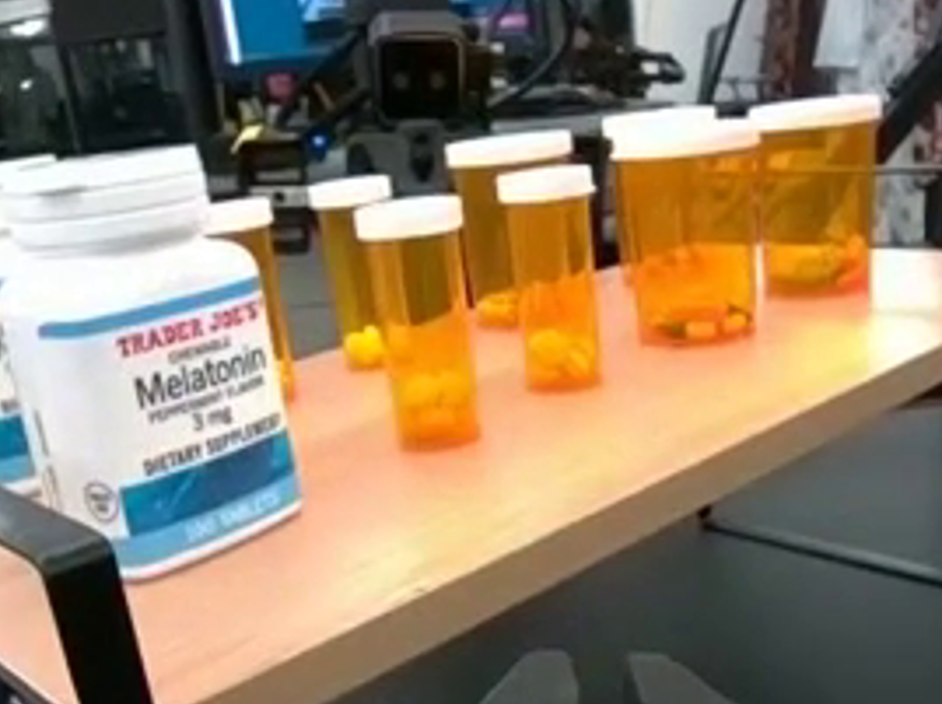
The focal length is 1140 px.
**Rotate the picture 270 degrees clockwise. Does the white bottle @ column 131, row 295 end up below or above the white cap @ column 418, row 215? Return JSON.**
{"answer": "below"}

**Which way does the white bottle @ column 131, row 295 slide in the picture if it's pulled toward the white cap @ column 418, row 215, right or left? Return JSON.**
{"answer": "right"}

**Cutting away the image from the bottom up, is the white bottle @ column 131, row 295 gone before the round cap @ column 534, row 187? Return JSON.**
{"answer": "yes"}

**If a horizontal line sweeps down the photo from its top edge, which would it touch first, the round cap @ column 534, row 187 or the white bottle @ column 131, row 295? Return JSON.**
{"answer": "the round cap"}

